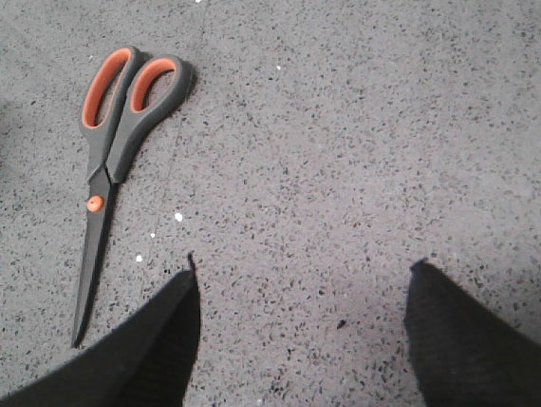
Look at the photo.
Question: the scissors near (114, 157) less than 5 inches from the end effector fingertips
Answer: no

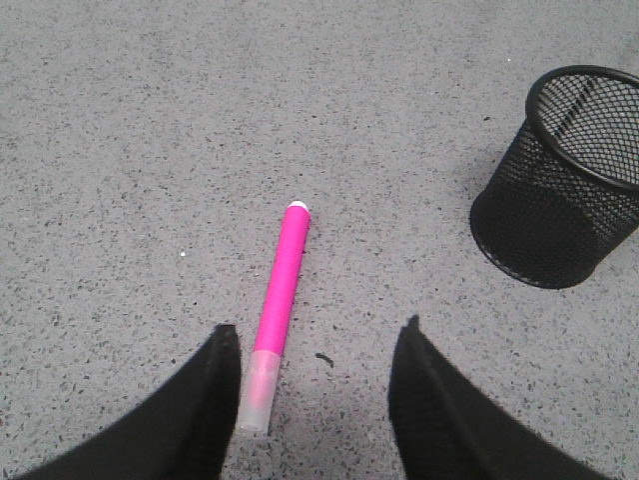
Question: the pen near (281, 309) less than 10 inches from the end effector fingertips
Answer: yes

